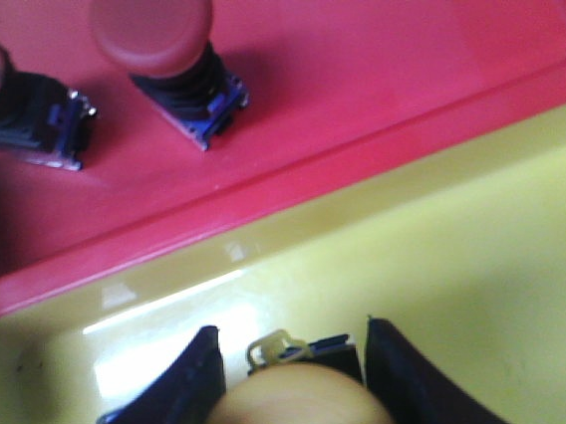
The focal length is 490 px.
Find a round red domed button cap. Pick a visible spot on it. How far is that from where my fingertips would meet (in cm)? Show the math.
Where the fingertips would meet: pixel (303, 362), depth ≈ 11.7 cm
Round red domed button cap: pixel (155, 39), depth ≈ 15.2 cm
Ahead = object depth − fingertip depth = 15.2 − 11.7 = 3.5 cm
Right of the fingertips ≈ -4.4 cm
Down from the fingertips ≈ -9.0 cm
Straight-line distance = √(ahead² + right² + down²) = √(3.5² + (-4.4)² + (-9.0)²) = 10.6 cm
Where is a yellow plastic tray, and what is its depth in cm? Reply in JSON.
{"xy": [476, 246], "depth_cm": 21.0}
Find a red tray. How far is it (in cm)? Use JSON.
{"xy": [366, 87], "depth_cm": 22.4}
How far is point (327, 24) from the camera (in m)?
0.232
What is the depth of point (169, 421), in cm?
7.5
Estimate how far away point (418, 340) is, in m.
0.206
